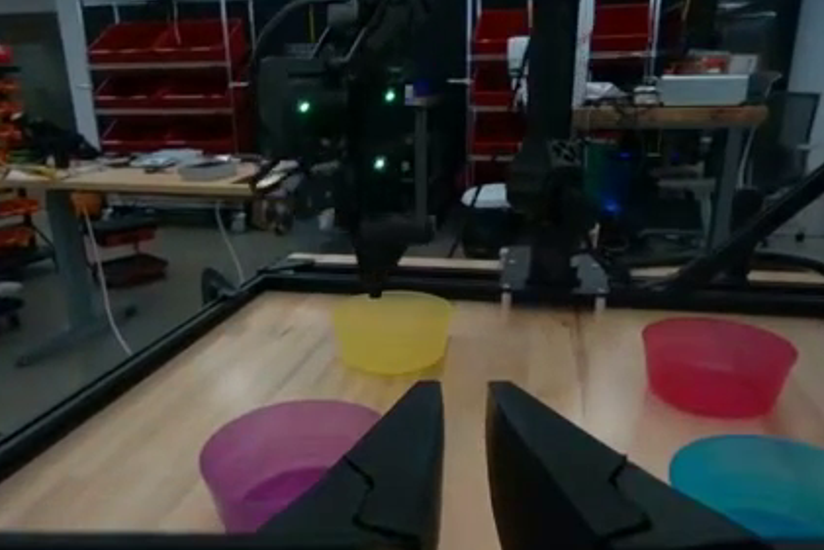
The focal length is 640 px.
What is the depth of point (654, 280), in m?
0.745
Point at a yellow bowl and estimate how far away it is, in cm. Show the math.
Pixel: (388, 327)
Opposite edges: (335, 333), (447, 333)
Size in the image = 447 - 335 = 112 px
Real size ≈ 10.6 cm
Depth = focal length * real size / size in the image = 640 * 10.6 / 112 = 60.6 cm
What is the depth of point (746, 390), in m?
0.494
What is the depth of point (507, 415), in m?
0.091
